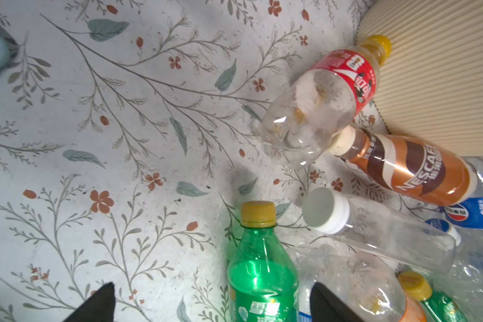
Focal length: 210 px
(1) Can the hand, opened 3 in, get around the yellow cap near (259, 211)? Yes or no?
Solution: Yes
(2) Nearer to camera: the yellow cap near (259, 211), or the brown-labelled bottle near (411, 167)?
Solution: The yellow cap
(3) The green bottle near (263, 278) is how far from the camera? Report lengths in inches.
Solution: About 6.4 in
